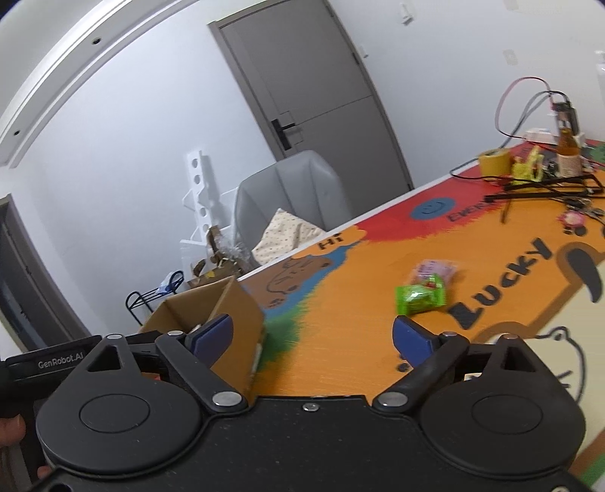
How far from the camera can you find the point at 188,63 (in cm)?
157.8

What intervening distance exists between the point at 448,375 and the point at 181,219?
85.57 inches

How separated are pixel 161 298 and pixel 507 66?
260.4cm

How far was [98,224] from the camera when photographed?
189.6cm

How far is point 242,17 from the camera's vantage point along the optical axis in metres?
1.49

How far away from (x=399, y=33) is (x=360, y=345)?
1.48 m

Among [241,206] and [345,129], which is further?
[345,129]

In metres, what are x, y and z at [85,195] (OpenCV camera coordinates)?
(-1.895, -0.454, 1.794)

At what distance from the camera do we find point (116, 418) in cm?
4.1

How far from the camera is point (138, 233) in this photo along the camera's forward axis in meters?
1.97

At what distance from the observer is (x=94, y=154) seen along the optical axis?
1.70 m

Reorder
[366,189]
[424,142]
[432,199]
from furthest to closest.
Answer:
[366,189] > [424,142] > [432,199]

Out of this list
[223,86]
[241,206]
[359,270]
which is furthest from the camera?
[223,86]

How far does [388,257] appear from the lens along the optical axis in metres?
0.44

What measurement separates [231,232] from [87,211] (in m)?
1.38

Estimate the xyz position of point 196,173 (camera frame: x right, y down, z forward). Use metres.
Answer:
(-0.792, -0.529, 1.819)

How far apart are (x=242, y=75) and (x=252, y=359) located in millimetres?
1944

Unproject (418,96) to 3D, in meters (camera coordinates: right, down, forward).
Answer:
(0.587, -0.837, 1.304)

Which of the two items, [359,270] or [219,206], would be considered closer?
[359,270]

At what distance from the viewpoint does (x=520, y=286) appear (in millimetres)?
247

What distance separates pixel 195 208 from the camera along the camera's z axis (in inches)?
73.14

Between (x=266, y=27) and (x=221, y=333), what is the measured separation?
2173mm
